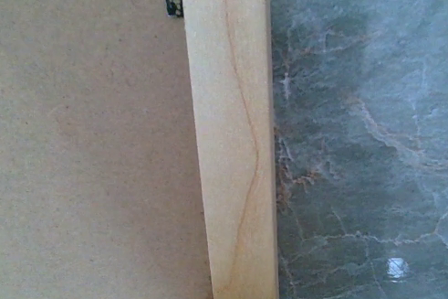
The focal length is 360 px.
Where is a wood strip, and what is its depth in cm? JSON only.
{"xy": [226, 5], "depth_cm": 6.9}
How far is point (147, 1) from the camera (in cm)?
8.0
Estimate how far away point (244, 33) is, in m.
0.07
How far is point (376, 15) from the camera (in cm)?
7.5
